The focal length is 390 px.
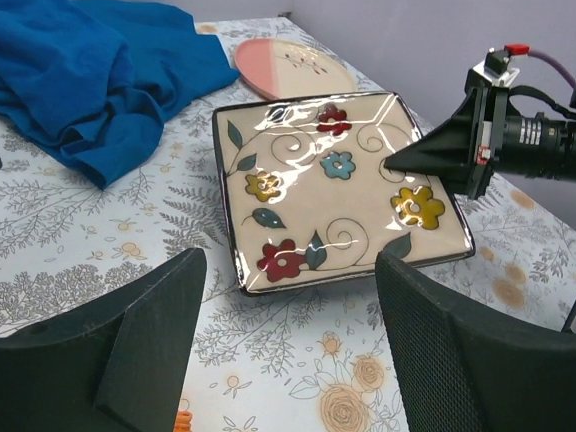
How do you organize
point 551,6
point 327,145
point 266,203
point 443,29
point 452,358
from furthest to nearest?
point 443,29, point 551,6, point 327,145, point 266,203, point 452,358

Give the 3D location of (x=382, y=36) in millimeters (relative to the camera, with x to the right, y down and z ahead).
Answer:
(177, -336, 725)

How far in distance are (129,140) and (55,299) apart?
0.542 ft

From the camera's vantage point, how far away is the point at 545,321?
0.430 meters

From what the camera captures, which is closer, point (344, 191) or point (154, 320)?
point (154, 320)

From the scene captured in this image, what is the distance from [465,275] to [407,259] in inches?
5.98

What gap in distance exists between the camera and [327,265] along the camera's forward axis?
1.064 feet

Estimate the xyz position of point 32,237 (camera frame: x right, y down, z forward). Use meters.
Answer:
(-0.211, 0.018, 0.322)

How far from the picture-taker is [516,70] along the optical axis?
40.2 cm

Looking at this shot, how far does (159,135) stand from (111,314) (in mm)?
368

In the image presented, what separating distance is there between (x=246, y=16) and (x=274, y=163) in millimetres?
531

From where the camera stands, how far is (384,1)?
0.700m

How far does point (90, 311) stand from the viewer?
8.8 centimetres

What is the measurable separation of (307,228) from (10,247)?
0.241 m

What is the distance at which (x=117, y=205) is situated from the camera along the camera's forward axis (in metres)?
0.369

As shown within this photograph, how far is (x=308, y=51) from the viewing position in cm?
70.0

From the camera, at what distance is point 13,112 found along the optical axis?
387 mm

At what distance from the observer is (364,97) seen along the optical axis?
17.22 inches

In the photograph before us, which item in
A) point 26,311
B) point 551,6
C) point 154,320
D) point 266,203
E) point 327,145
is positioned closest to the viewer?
point 154,320

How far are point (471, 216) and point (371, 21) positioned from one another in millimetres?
431

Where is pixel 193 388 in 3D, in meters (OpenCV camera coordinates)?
(-0.067, 0.123, 0.280)

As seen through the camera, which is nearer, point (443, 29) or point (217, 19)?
point (443, 29)

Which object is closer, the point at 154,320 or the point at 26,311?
the point at 154,320
